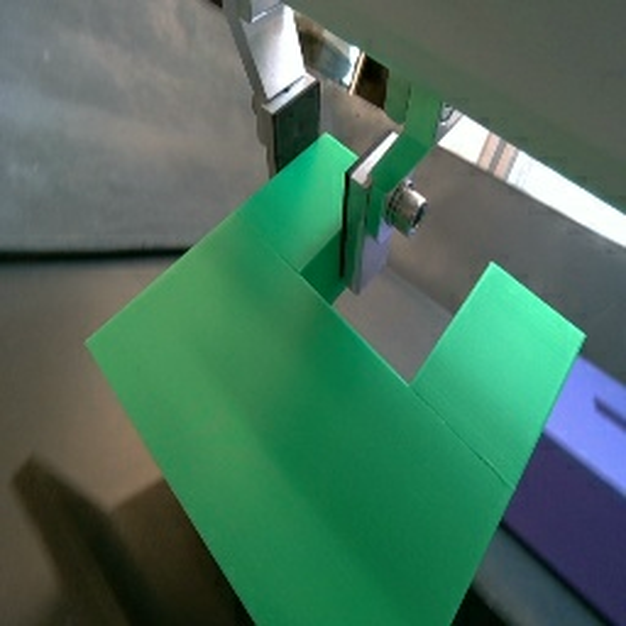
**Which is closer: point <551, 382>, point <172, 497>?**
point <551, 382>

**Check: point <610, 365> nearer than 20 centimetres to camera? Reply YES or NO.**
NO

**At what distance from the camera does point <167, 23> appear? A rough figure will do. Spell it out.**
thirty-five centimetres

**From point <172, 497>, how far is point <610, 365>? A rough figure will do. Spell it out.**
forty-nine centimetres

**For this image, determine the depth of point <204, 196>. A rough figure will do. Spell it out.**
thirty-four centimetres

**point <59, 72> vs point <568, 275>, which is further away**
point <568, 275>

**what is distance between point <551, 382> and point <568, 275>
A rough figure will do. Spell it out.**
forty-four centimetres

